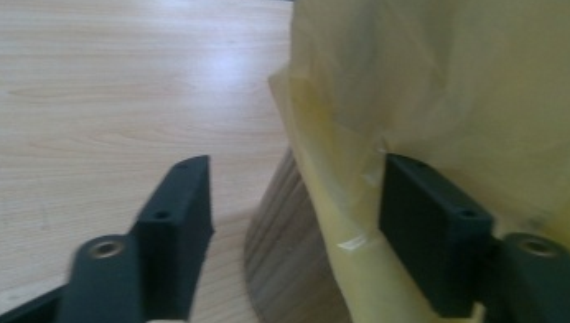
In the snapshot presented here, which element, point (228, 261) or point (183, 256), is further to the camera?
point (228, 261)

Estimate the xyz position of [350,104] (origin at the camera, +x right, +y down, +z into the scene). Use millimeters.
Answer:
(21, -19, 119)

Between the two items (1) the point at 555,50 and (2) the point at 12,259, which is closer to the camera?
(1) the point at 555,50

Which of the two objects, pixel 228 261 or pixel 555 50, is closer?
pixel 555 50

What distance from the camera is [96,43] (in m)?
0.34

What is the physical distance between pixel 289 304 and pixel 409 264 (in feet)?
0.47

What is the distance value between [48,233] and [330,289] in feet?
0.59

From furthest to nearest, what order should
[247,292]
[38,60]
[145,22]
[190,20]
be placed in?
[190,20] → [145,22] → [38,60] → [247,292]

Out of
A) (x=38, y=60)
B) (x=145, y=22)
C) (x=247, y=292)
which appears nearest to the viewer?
(x=247, y=292)

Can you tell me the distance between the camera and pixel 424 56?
10.7cm

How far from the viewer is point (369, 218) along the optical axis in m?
0.11

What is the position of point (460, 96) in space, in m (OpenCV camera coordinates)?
(0.049, -0.018, 0.104)

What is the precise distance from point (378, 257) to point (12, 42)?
35.9 centimetres

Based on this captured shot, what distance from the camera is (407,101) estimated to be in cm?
11.3

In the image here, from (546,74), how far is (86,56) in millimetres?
356

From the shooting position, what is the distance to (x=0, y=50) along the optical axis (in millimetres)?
289

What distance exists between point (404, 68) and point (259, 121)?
0.26m

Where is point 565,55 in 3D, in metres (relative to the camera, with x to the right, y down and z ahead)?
(0.052, -0.020, 0.069)

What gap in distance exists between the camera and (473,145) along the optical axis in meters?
0.09

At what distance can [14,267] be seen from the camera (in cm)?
19.9

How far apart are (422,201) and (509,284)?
2.4 cm

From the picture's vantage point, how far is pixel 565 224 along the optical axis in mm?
75

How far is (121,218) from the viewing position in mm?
244
